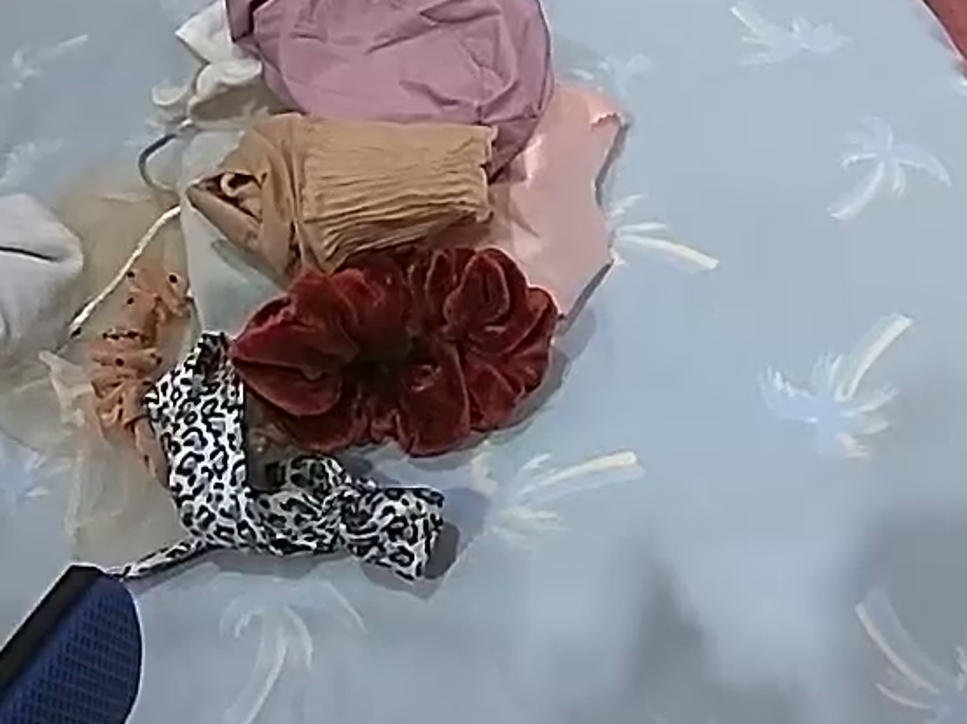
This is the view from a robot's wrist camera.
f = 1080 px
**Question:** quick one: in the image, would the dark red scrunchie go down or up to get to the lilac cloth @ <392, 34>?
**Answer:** up

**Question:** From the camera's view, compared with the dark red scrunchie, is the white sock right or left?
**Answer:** left

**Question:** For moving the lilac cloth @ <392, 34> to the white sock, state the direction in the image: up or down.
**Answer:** down

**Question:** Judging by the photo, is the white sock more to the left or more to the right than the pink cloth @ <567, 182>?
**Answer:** left

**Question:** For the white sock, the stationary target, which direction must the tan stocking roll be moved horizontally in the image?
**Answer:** left

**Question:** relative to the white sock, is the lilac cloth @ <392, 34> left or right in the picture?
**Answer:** right

